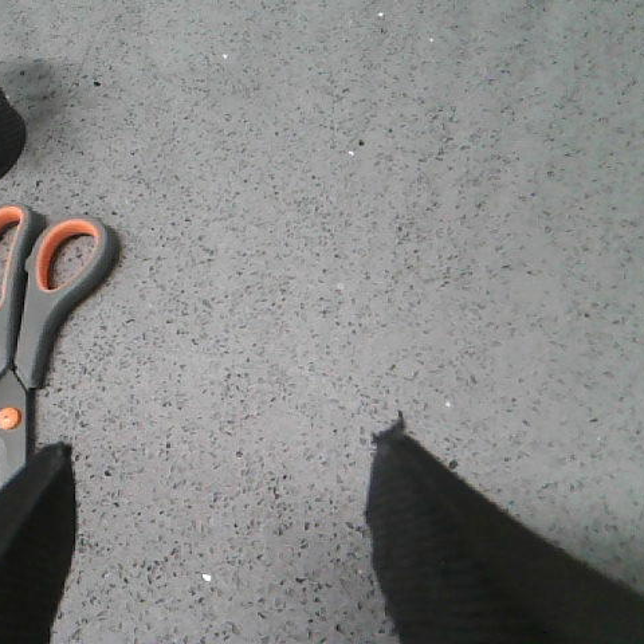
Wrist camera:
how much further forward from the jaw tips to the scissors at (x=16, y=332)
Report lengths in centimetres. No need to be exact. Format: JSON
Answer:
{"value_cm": 19}
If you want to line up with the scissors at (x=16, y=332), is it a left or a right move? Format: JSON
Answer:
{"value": "left"}
